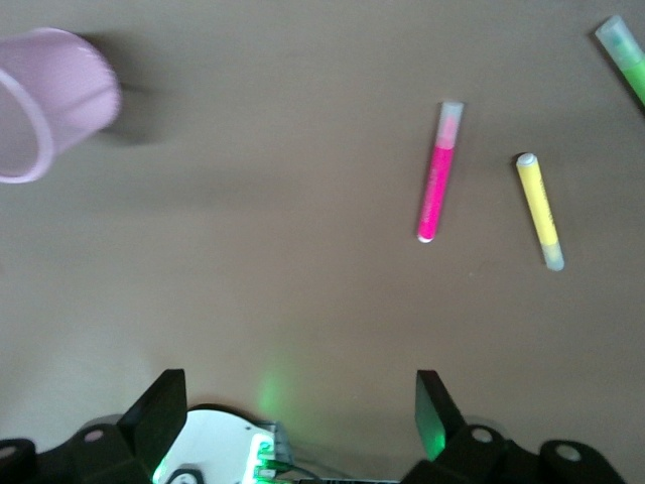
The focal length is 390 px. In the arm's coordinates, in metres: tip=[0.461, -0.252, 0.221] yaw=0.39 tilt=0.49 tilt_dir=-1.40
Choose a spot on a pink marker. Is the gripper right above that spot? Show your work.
Pink marker: at (450, 110)
Spot straight below the gripper: (341, 177)
Error right in the image ≈ 0.089 m
Error up in the image ≈ 0.062 m
Image right, in the arm's axes = (cos(yaw), sin(yaw)) = (cos(0.39), sin(0.39)) = (0.925, 0.380)
Image up, in the arm's axes = (-sin(yaw), cos(yaw)) = (-0.380, 0.925)
Move = error right * image right + error up * image up = 0.089 * (0.925, 0.380) + 0.062 * (-0.380, 0.925) = (0.059, 0.091) m
New position = tip + move = (0.461, -0.252) + (0.059, 0.091) = (0.520, -0.161) m
Distance to move = sqrt(0.059^2 + 0.091^2) = 0.108 m
Lined up (within 0.02 m)? 0.108 >= 0.02, so no
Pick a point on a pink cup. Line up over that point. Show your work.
Pink cup: at (58, 86)
Spot straight below the gripper: (341, 177)
Error right in the image ≈ -0.189 m
Error up in the image ≈ 0.094 m
Image right, in the arm's axes = (cos(yaw), sin(yaw)) = (cos(0.39), sin(0.39)) = (0.925, 0.380)
Image up, in the arm's axes = (-sin(yaw), cos(yaw)) = (-0.380, 0.925)
Move = error right * image right + error up * image up = -0.189 * (0.925, 0.380) + 0.094 * (-0.380, 0.925) = (-0.211, 0.015) m
New position = tip + move = (0.461, -0.252) + (-0.211, 0.015) = (0.250, -0.237) m
Distance to move = sqrt((-0.211)^2 + 0.015^2) = 0.212 m
Lined up to begin with (within 0.02 m)? 0.212 >= 0.02, so no
